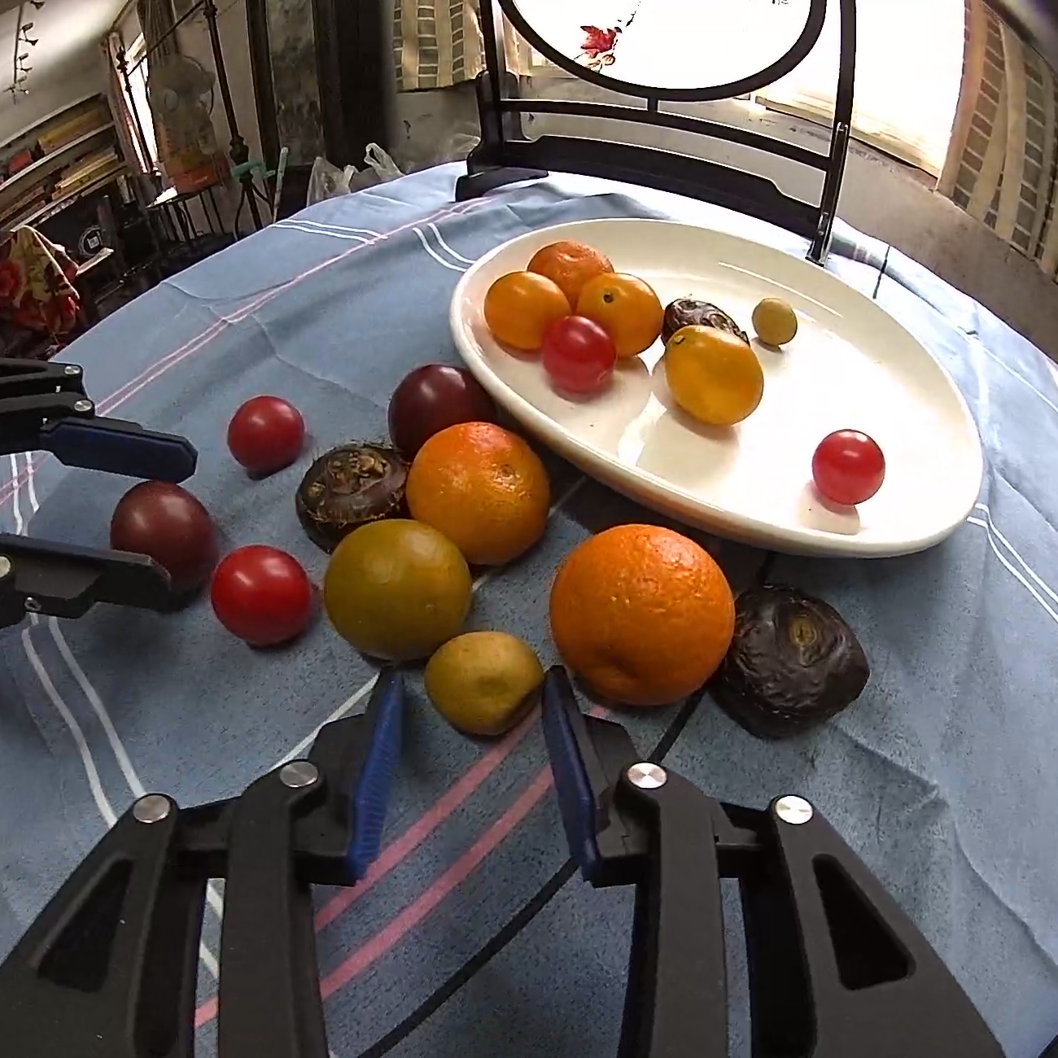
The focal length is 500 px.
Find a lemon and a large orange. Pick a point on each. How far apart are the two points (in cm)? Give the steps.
Lemon: pixel (482, 677), depth: about 11.1 cm
Large orange: pixel (640, 608), depth: about 10.1 cm
Difference in the image plane: about 3.7 cm
Depth difference = 11.1 - 10.1 = 1.0 cm
Distance = sqrt(difference in the image plane^2 + depth difference^2) = sqrt(3.7^2 + 1.0^2) = 3.8 cm
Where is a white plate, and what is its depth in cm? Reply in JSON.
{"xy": [853, 369], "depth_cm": 19.8}
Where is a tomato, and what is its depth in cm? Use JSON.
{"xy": [260, 592], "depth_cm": 12.9}
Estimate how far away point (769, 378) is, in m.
0.20
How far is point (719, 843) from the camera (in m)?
0.06
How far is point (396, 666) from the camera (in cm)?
13.6
